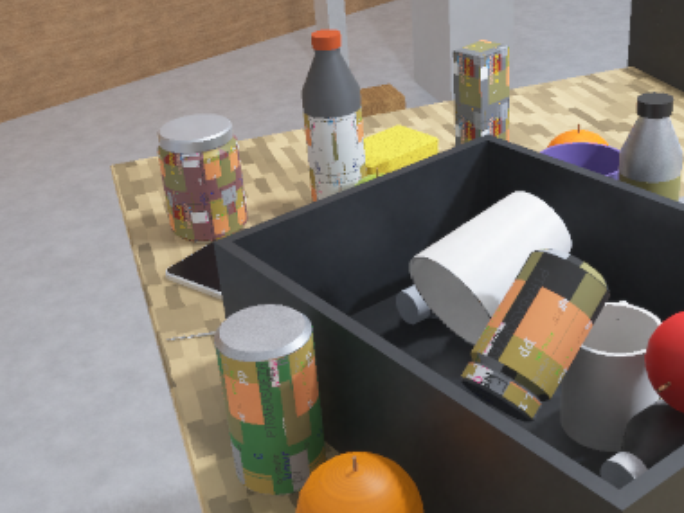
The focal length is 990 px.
Q1. For the log: distance between the cup seen at (485, 261) and the jar seen at (202, 177), in m? No need to be exact.
A1. 0.38

Q2. The surface at (499, 270) is how far from the mug seen at (609, 378), in m? No need to be exact.
A2. 0.11

Q3. Which one's nearer, the surface at (476, 458) or the jar seen at (202, 177)?
A3. surface at (476, 458)

